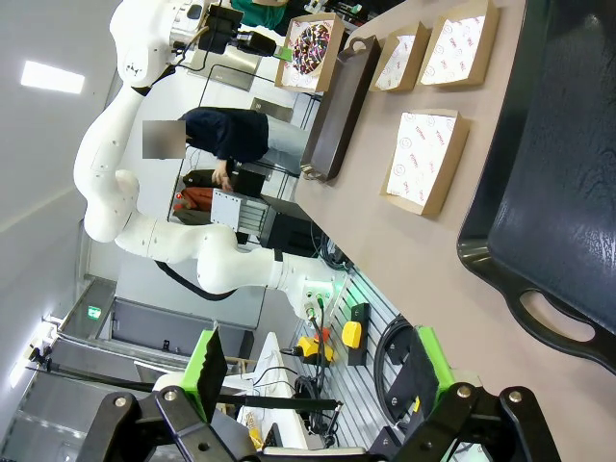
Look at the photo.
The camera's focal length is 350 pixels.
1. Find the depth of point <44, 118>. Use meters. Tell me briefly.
Looking through the camera, point <44, 118> is about 2.087m away.
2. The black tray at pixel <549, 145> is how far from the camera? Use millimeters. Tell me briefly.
Relative to the camera, the black tray at pixel <549, 145> sits at a depth of 280mm.
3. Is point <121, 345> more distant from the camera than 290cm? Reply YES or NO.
YES.
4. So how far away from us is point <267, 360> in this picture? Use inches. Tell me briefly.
Point <267, 360> appears at a camera distance of 47.6in.
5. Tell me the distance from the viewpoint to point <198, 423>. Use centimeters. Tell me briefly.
In this image, the depth of point <198, 423> is roughly 7.9cm.
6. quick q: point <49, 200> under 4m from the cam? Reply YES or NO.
YES.
